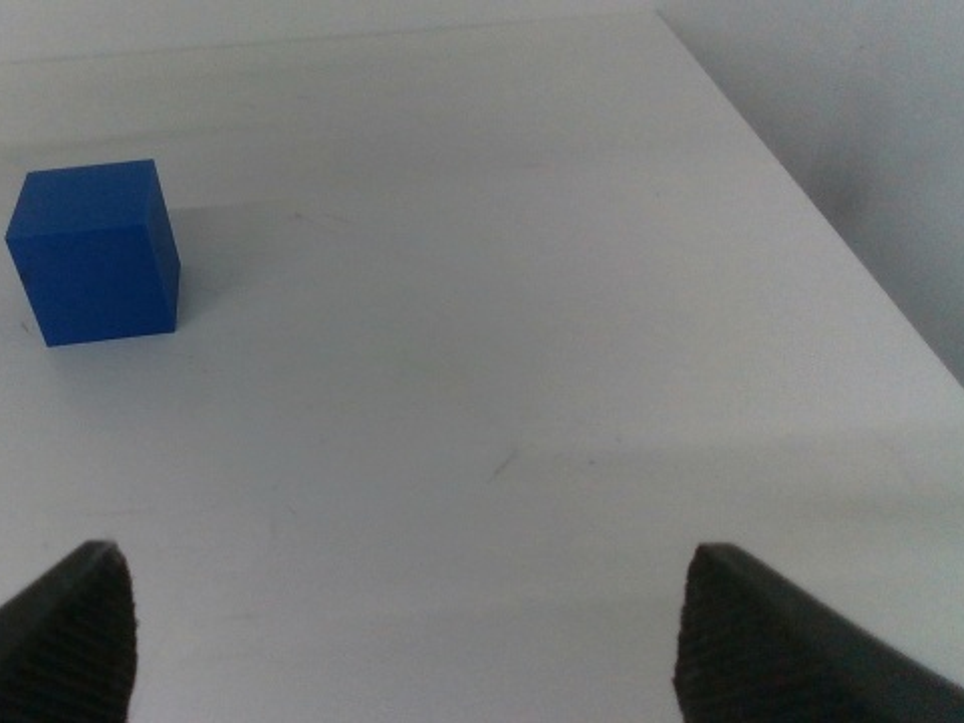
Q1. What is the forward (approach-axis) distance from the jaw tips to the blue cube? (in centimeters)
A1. 23.4 cm

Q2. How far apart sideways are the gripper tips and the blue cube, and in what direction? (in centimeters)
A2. Left by 10.8 cm

